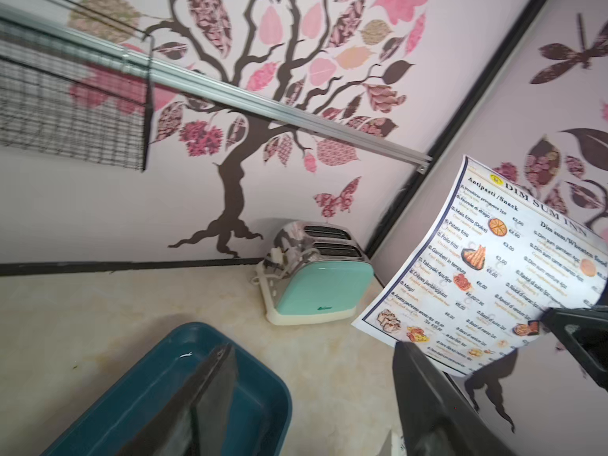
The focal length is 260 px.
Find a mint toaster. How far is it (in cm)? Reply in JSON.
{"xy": [315, 274], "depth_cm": 59.2}
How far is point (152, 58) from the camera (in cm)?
41.2
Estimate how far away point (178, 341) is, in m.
0.47
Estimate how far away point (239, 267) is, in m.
0.74
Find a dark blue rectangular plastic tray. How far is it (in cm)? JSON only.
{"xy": [139, 394], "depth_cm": 41.8}
